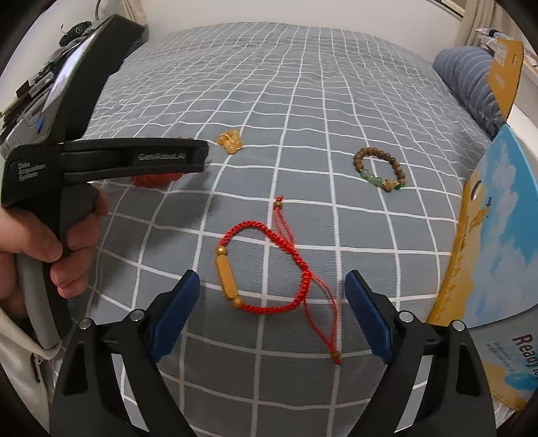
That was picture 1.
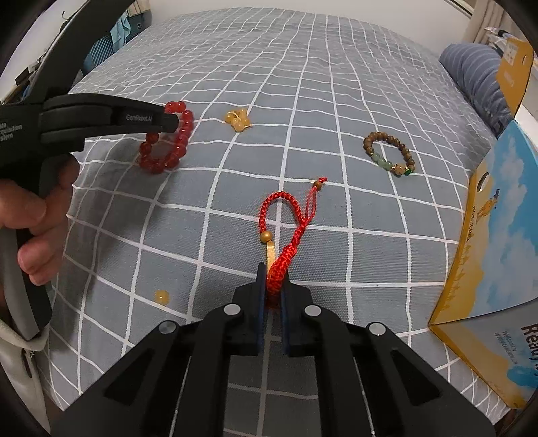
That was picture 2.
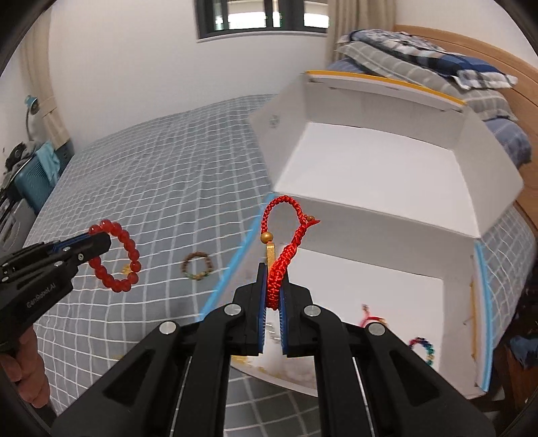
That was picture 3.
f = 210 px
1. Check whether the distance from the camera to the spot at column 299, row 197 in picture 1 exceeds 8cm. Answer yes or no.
yes
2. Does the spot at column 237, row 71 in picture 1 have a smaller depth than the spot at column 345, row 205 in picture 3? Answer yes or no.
no
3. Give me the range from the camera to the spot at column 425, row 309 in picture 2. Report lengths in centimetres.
approx. 11.2cm
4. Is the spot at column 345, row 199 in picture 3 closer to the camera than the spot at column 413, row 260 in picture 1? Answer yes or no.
no
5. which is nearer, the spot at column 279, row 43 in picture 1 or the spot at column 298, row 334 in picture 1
the spot at column 298, row 334 in picture 1
